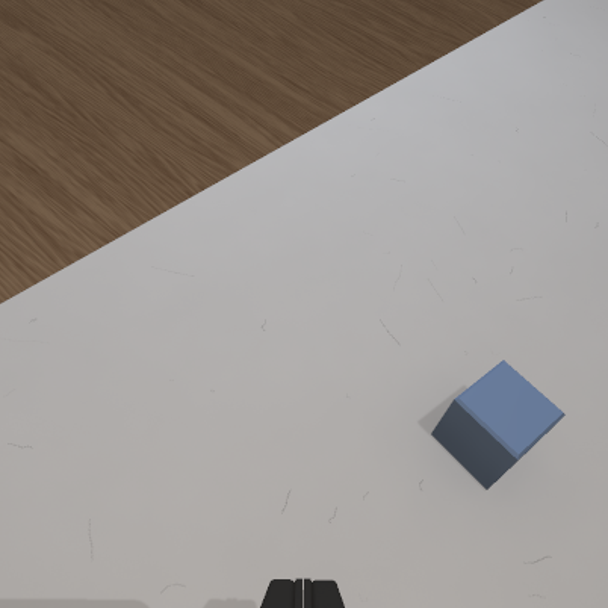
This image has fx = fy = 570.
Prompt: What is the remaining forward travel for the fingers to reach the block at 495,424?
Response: 8.5 cm

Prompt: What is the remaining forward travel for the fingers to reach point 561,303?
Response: 18.4 cm

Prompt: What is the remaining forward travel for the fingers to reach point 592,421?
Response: 13.1 cm

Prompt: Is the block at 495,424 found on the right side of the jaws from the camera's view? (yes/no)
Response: yes

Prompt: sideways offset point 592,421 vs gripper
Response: 13.6 cm right

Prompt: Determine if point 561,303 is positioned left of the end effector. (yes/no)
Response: no

